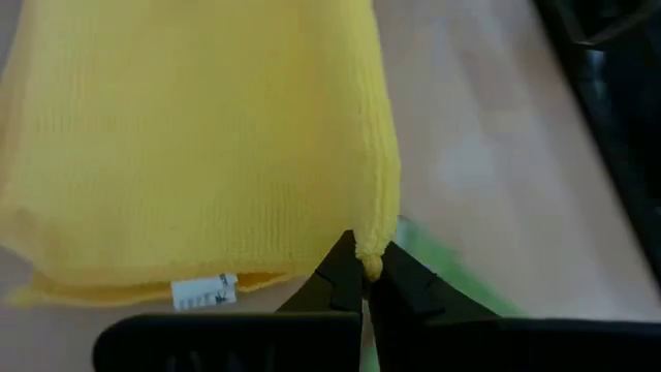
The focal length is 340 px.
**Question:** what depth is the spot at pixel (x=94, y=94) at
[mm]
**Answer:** It's about 130 mm away.

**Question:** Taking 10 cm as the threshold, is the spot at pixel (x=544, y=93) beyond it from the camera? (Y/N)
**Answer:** Y

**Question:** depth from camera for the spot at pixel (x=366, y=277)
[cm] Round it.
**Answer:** The spot at pixel (x=366, y=277) sits about 8 cm away.

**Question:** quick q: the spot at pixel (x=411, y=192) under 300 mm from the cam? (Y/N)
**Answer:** Y

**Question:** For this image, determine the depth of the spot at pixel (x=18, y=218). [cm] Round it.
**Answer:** Looks like 11 cm.

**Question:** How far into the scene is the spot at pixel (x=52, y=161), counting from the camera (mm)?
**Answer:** Depth: 118 mm.

